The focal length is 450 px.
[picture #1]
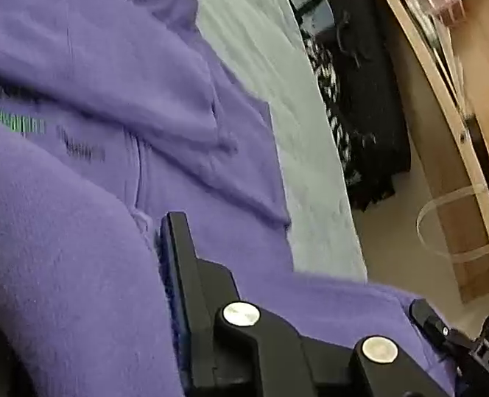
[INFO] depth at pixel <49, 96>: 1ft
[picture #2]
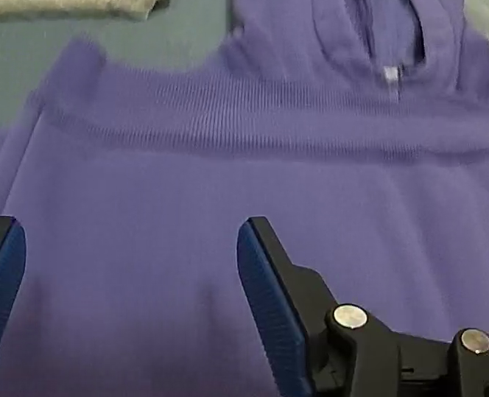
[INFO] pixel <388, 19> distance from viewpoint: 1ft
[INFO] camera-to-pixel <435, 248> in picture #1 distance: 4ft
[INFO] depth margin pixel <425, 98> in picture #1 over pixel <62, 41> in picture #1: 3ft
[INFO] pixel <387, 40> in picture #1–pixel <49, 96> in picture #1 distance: 4ft
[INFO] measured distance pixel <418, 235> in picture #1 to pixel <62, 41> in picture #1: 4ft
